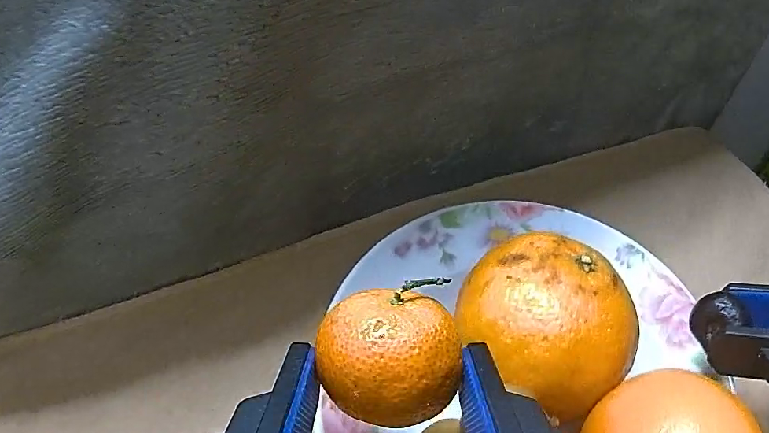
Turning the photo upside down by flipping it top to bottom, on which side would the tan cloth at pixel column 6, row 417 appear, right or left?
left
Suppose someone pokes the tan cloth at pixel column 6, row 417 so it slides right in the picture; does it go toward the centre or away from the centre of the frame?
toward the centre
